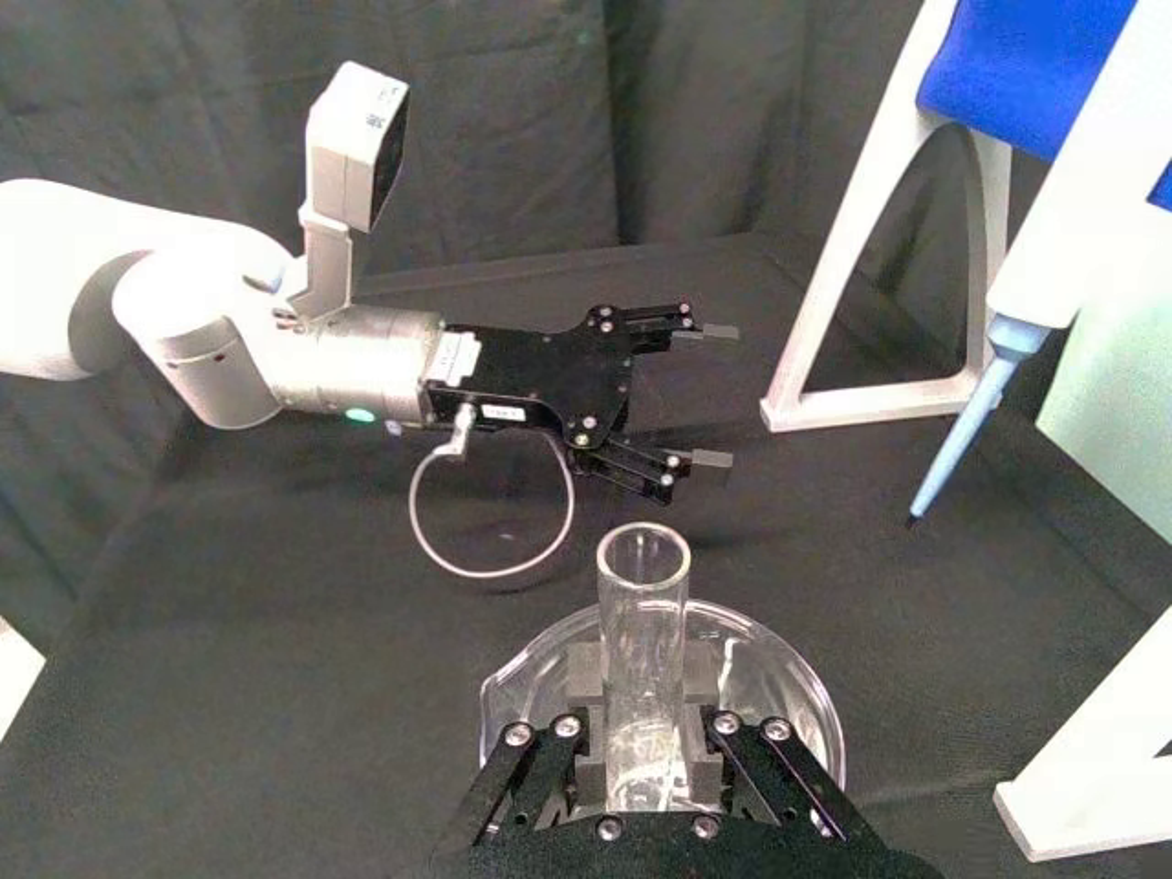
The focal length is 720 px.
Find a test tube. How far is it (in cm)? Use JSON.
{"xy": [645, 559], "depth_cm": 14.0}
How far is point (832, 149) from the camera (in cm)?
72.5
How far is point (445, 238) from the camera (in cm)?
75.3
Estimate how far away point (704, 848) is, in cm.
9.4
